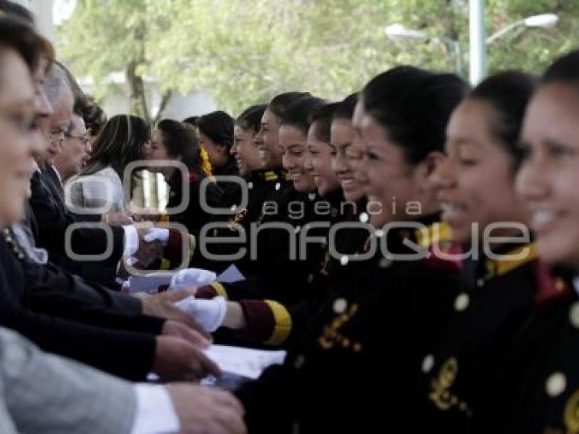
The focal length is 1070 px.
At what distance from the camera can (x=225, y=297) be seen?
11.0 feet

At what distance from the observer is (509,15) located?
732 inches

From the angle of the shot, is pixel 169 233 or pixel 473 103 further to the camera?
pixel 169 233

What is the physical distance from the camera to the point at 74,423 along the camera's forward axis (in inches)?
75.9

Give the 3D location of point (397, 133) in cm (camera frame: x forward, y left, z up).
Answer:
(238, -24, 19)

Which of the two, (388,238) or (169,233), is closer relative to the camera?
(388,238)

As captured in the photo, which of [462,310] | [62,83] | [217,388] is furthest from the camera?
[62,83]

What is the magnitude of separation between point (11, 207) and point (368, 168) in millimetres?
925

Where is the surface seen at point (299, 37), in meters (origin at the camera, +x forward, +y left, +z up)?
(19.63, -0.18, 3.29)

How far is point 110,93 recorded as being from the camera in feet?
68.0

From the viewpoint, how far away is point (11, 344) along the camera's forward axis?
73.8 inches

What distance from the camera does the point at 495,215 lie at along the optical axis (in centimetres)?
208

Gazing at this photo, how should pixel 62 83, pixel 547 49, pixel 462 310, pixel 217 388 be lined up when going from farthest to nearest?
pixel 547 49 → pixel 62 83 → pixel 217 388 → pixel 462 310

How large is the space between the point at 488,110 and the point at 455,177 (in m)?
0.15

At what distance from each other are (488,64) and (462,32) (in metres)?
0.86

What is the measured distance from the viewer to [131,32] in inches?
791

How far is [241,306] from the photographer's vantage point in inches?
122

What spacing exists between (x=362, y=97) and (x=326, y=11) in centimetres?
1725

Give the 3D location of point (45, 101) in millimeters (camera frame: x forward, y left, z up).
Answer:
(2248, 514, 243)

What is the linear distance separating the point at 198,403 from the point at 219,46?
1773cm

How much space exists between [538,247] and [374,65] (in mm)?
17415

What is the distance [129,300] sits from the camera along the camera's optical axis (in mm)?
3116
